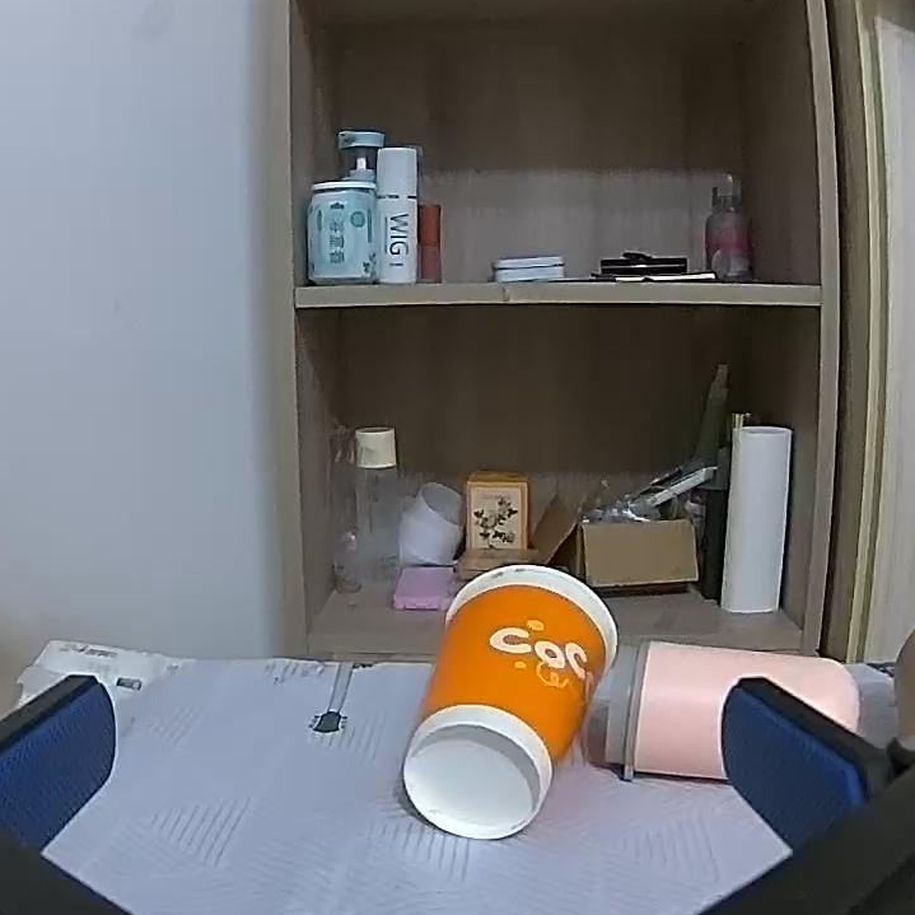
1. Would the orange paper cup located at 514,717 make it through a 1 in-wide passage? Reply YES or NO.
NO
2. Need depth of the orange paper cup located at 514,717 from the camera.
0.378 m
